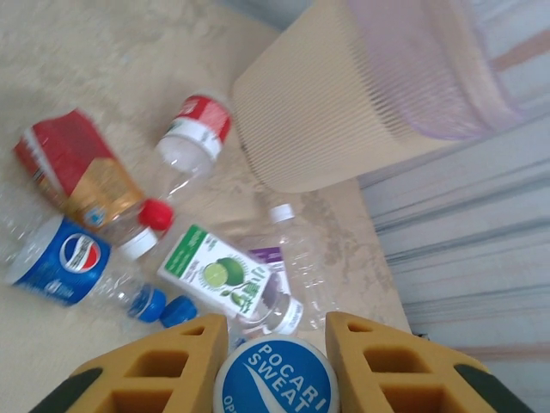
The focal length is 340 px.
A gripper closing on the blue label near x=71, y=264 needs an opening of about 40 millimeters.
The distance of the blue label near x=71, y=264 from the blue cap near x=180, y=310 is about 103 millimeters.
The blue label near x=71, y=264 sits 230 millimeters from the camera.
The scene depth at the blue cap near x=180, y=310 is 297 millimeters.
